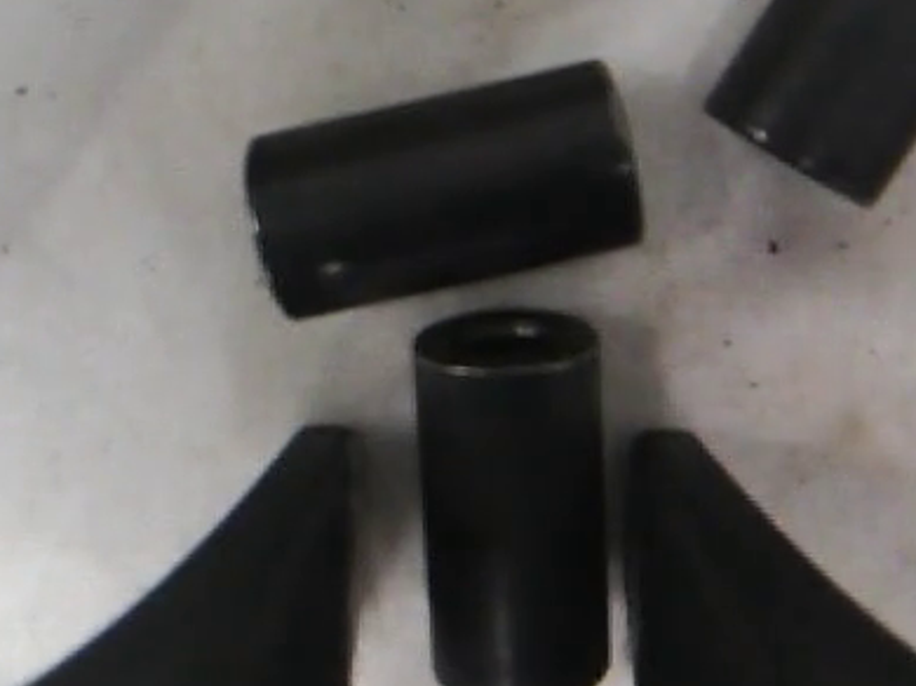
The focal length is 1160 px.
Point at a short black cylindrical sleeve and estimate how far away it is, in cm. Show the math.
Position in the image: (513, 541)
Endpoints: (424, 514), (605, 506)
Size in the image = sqrt((605 - 424)^2 + (514 - 506)^2) = 181 px
True size ≈ 1.7 cm
Distance from the camera = focal length * true size / size in the image = 1160 * 1.7 / 181 = 10.9 cm
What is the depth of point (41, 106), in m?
0.120
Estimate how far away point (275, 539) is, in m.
0.090
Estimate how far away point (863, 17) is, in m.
0.102
